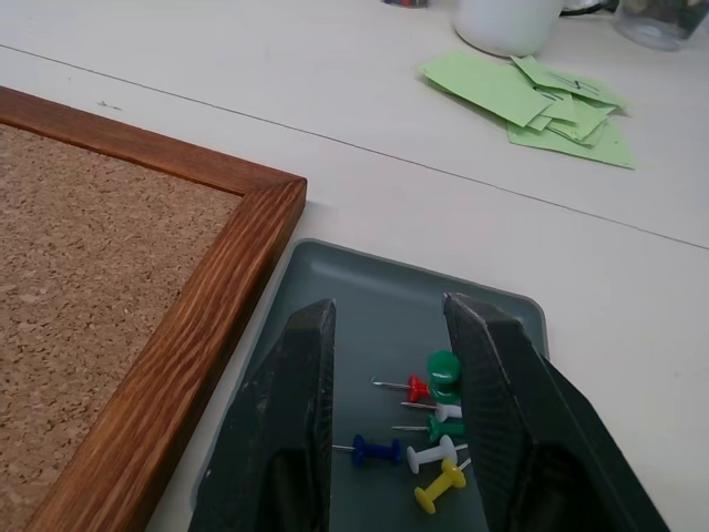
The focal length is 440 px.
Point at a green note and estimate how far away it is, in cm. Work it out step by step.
Pixel: (489, 83)
Endpoints: (438, 58), (543, 109)
Apparent span = √((543 − 438)² + (109 − 58)²) = 117 px
True span ≈ 7.9 cm
Distance = focal length × true span / apparent span = 440 × 7.9 / 117 = 29.7 cm
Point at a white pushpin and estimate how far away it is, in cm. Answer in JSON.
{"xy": [444, 451], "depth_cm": 12.9}
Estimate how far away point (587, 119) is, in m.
0.293
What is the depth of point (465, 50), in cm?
33.1
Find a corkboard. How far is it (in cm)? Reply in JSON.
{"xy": [106, 235], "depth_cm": 13.9}
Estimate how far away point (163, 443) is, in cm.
10.2
